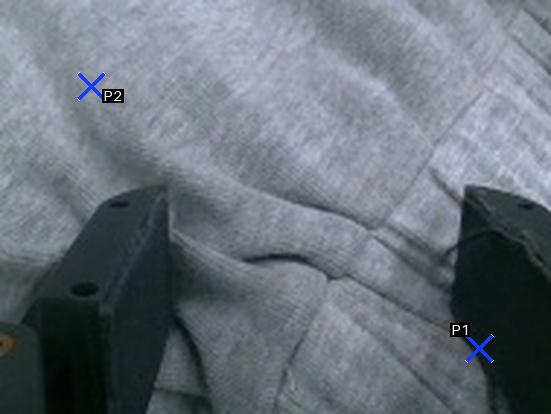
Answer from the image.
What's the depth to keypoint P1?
I'd estimate 87 mm.
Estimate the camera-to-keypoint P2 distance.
Close to 100 mm.
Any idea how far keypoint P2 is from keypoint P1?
It comes to 70 mm.
